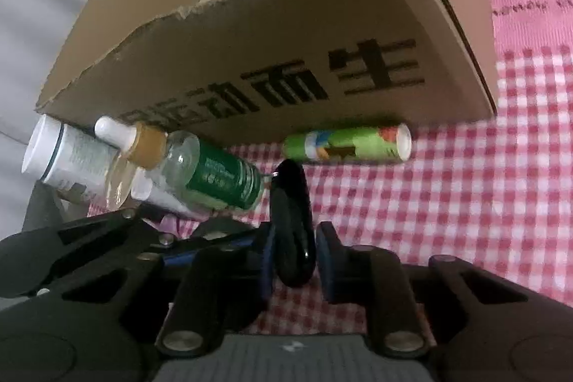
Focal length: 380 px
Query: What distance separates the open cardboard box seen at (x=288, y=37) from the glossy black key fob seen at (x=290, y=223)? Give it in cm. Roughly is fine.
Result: around 6 cm
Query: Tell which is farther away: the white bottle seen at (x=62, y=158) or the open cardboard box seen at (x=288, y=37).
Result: the white bottle
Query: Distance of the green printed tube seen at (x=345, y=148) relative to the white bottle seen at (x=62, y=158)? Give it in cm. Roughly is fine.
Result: around 20 cm
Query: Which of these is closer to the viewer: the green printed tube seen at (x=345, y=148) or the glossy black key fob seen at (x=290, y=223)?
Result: the glossy black key fob
